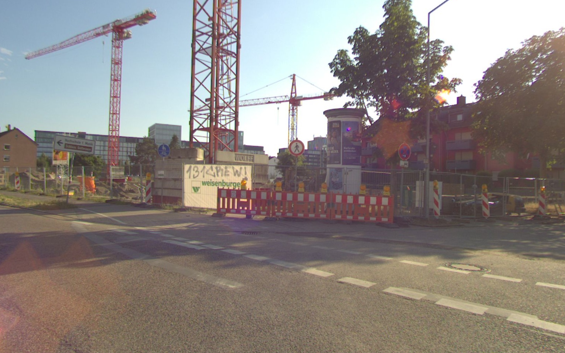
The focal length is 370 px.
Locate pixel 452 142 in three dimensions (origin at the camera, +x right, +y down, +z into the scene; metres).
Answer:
(24.33, -4.79, 53.31)

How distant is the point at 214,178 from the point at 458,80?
35.1 ft

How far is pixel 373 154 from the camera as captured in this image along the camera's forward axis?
1565cm

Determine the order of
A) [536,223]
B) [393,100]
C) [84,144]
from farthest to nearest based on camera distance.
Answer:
[84,144]
[536,223]
[393,100]

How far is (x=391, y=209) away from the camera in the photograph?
15475mm

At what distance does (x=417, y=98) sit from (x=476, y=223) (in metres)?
5.49

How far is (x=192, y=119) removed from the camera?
21.2 m

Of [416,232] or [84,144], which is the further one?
[84,144]

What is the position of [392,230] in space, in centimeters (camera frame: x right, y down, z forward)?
(347, 165, 1180)

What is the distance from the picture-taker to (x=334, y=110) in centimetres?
1410

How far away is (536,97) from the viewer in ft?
66.4

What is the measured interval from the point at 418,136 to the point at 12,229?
14.7 meters

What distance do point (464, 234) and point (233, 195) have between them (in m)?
7.81

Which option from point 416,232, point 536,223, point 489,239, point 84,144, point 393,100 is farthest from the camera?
point 84,144

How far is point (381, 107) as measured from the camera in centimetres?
1577

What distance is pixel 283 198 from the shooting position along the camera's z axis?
44.1 feet

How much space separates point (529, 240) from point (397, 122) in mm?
6477

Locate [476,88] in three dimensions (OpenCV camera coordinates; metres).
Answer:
(12.45, -5.50, 23.80)

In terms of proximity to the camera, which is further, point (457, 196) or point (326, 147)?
point (457, 196)

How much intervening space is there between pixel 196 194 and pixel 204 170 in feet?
3.41

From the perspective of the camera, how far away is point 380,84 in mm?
13840

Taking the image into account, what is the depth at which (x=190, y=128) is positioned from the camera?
21.2 metres
